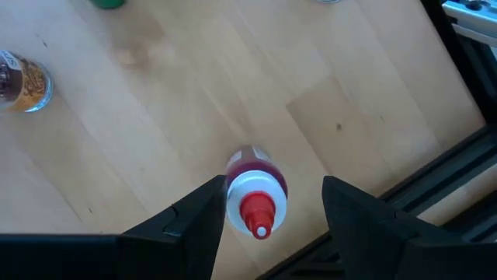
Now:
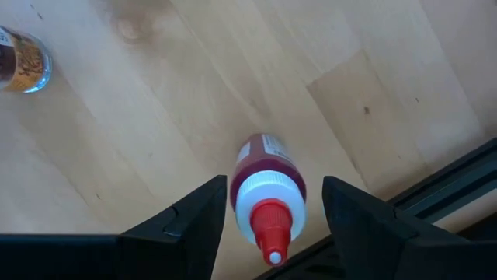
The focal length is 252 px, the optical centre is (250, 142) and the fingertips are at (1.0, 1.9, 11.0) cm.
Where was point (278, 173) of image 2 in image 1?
[264, 173]
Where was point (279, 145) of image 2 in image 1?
[265, 155]
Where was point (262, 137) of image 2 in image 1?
[251, 146]
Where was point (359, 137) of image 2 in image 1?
[334, 149]
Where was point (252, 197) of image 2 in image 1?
[242, 190]
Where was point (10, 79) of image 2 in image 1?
[15, 100]
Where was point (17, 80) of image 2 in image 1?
[21, 100]
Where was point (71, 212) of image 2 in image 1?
[63, 228]
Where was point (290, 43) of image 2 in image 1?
[269, 68]
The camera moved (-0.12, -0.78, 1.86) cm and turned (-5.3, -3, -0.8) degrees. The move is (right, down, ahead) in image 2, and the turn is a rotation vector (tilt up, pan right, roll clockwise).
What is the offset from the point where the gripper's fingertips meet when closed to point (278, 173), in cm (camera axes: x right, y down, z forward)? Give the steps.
In image 1: (264, 173)
Lens distortion: small
Corrected for the turn = (264, 173) rotated by (5.3, 3, 0.8) degrees = (277, 150)
Shift in y = 150 - 173 = -23 px
Pixels from centre = 150 - 142 = 8 px
Depth = (focal length * move down - pixels from centre * move ahead) / shift = (252 * (-0.78) - 8 * 1.86) / (-23) = (-196.56 - 14.88) / (-23) = -211.44 / (-23) = 9.2 cm
Right of the camera = (x - centre x) * depth / focal length = (278 - 250) * 9.2 / 252 = 1.0 cm
Down from the camera = (y - centre y) * depth / focal length = (173 - 142) * 9.2 / 252 = 1.1 cm
Offset = (right, down, depth) - fingertips = (1.0, 1.1, 9.2) - (1.0, 1.9, 11.0) = (0.0, -0.8, -1.8) cm
If I closed now, would that point be between the fingertips? maybe
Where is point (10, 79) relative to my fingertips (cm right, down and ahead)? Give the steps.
In image 1: (15, 100)
Lens distortion: small
Corrected for the turn = (15, 100) rotated by (5.3, 3, 0.8) degrees = (35, 75)
Shift in x = 35 - 10 = 25 px
Pixels from centre = 35 - 250 = -215 px
Depth = (focal length * move right - pixels from centre * move ahead) / shift = (252 * (-0.12) - (-215) * 1.86) / 25 = (-30.24 - (-399.9)) / 25 = 369.66 / 25 = 14.8 cm
Right of the camera: about -14.3 cm
Down from the camera: about -3.7 cm
Offset = (right, down, depth) - fingertips = (-14.3, -3.7, 14.8) - (1.0, 1.9, 11.0) = (-15.3, -5.6, 3.8) cm
If I closed now, would that point be between the fingertips? no
